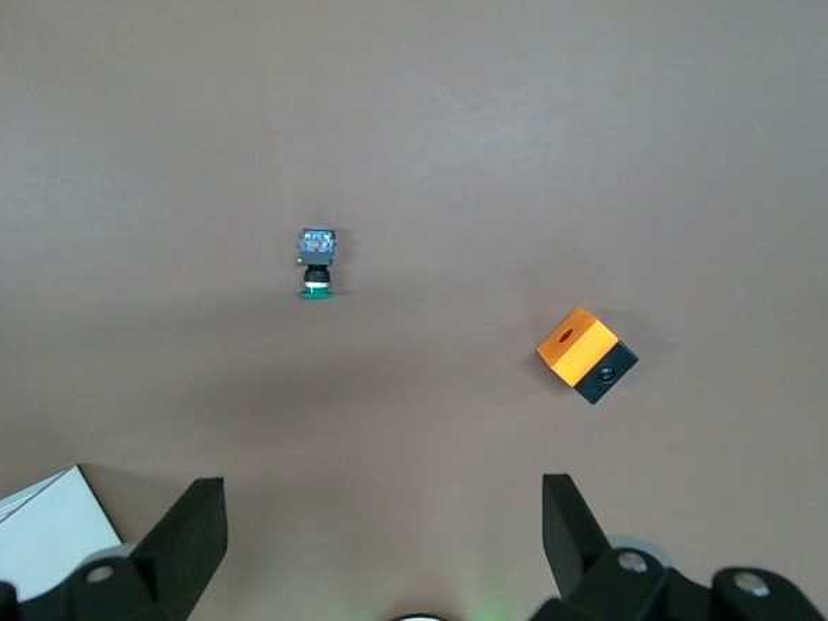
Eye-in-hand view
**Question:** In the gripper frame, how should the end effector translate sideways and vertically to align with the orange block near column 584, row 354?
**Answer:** Move the gripper 7.5 inches to the right and 2.2 inches down.

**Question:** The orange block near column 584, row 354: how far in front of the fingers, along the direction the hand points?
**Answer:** The orange block near column 584, row 354 is 15.8 inches ahead.

